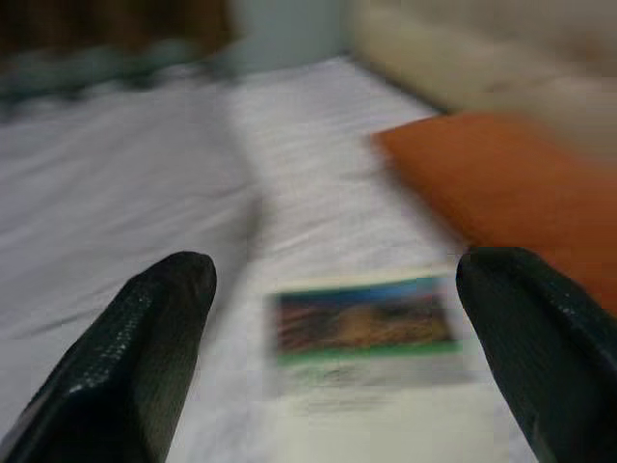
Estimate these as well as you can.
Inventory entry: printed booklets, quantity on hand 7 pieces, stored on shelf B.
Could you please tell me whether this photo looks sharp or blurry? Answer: It looks blurry.
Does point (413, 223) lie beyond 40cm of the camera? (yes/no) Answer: yes
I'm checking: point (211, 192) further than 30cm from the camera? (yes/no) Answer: yes
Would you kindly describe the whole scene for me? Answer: Two dark gripper fingers reach in from the lower left and right over a pale, whitish cloth surface. Between them lies a flat printed item with a colourful picture, and an orange cushion-like object is on the right. A greyish cloth covers the left side, with something brown behind it at the top left.
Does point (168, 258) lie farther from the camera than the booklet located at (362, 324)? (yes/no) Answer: no
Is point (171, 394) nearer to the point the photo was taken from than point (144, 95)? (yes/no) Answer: yes
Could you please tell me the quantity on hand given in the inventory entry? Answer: 7 pieces
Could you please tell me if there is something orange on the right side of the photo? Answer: Yes, there is.
